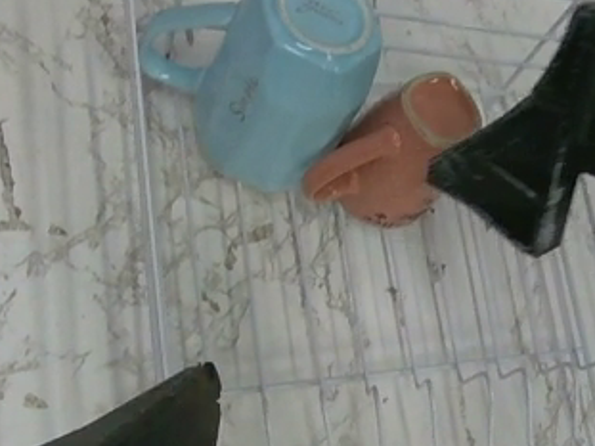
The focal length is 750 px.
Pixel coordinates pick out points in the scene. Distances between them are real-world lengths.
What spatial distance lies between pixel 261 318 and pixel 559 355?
0.692 feet

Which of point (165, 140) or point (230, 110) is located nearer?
point (230, 110)

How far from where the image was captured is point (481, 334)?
479mm

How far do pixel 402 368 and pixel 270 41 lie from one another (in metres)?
0.212

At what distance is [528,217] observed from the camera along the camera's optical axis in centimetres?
30.3

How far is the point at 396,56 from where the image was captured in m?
0.537

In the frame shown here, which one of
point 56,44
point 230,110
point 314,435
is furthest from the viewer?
point 56,44

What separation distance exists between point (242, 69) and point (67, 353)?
167mm

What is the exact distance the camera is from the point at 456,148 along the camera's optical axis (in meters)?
0.335

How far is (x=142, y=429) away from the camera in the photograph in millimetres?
112

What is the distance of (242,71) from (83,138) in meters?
0.117

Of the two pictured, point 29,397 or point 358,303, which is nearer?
point 29,397

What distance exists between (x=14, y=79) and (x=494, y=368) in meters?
0.329

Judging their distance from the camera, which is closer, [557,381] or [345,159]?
[345,159]

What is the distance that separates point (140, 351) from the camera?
0.409 meters

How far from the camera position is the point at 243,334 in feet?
1.410

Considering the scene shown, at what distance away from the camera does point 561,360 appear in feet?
1.613

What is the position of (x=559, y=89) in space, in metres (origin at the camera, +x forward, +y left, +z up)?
(0.277, -0.099, 0.051)

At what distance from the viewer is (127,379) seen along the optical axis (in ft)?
1.318

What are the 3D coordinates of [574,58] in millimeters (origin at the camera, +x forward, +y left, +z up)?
(265, -100, 60)

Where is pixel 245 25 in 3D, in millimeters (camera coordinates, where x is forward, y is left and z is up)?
(360, 22, 89)

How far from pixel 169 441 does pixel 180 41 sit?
0.392 m

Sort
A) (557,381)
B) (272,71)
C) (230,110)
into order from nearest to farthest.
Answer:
(272,71), (230,110), (557,381)
